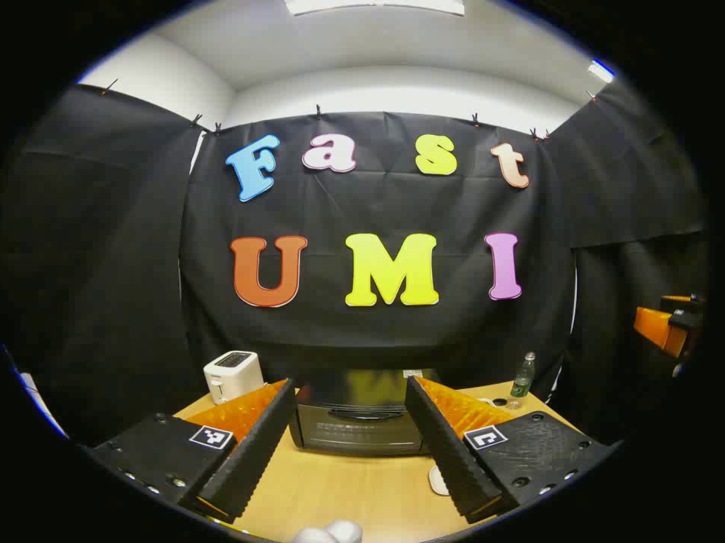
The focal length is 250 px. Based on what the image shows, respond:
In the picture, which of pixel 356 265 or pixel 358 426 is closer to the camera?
pixel 358 426

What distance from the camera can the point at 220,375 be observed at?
485 millimetres

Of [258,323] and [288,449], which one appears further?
[258,323]

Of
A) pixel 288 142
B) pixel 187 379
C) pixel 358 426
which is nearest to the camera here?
pixel 358 426

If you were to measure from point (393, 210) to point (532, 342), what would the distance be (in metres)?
0.806

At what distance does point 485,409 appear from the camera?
0.288ft

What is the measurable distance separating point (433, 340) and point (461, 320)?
0.125 meters

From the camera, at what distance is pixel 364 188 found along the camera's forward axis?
0.831m

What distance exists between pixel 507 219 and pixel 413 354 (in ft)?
2.280

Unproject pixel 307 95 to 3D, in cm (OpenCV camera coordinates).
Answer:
(-28.0, -106.7, 92.6)

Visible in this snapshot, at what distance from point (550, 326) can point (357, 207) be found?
927 millimetres

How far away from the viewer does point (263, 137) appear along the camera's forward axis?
2.760 feet

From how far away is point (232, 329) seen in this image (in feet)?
2.495

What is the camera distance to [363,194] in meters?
0.830

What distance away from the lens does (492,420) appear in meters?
0.075

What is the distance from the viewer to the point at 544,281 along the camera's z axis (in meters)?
0.772

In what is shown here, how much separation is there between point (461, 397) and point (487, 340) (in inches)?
31.85

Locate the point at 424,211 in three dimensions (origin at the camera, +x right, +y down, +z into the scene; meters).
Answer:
(0.228, -0.249, 0.836)

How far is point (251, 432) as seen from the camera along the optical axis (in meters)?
0.071

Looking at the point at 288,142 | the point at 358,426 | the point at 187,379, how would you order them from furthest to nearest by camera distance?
the point at 288,142 → the point at 187,379 → the point at 358,426

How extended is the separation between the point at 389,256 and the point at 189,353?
0.881 metres

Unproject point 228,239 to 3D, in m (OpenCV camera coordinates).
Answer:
(-0.502, -0.139, 0.800)
